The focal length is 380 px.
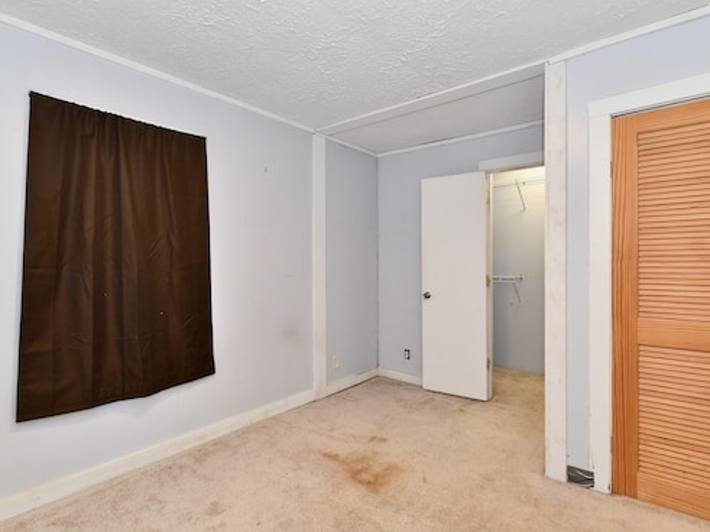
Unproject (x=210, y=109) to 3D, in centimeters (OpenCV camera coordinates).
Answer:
(-103, -111, 275)

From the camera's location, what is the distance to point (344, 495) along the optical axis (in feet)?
6.75

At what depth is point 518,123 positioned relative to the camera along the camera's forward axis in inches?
130

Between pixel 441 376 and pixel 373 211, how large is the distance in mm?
1874

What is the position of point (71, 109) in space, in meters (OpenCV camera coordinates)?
(-1.52, -0.84, 2.09)

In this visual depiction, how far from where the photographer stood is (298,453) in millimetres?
2510

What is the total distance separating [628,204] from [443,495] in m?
1.83

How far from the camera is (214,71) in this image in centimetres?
244

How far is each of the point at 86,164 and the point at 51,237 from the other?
0.44 meters

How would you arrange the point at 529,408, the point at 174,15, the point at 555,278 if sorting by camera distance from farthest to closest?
the point at 529,408 → the point at 555,278 → the point at 174,15

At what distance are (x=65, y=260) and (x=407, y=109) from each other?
8.08 ft

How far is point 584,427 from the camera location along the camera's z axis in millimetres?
2118

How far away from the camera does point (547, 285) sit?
7.35 ft

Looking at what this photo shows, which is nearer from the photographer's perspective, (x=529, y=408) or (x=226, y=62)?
(x=226, y=62)

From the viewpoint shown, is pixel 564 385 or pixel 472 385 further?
pixel 472 385

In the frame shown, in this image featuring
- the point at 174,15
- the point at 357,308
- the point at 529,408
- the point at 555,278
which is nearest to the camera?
the point at 174,15

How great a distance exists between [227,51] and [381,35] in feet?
2.86

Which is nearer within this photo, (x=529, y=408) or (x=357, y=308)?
(x=529, y=408)

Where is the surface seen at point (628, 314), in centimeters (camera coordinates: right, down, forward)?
(144, 26, 202)

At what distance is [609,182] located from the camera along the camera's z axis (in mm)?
2063

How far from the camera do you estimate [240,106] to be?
2.93m

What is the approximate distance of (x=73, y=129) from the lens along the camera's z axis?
2.08 m

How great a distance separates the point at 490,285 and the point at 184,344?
265 centimetres
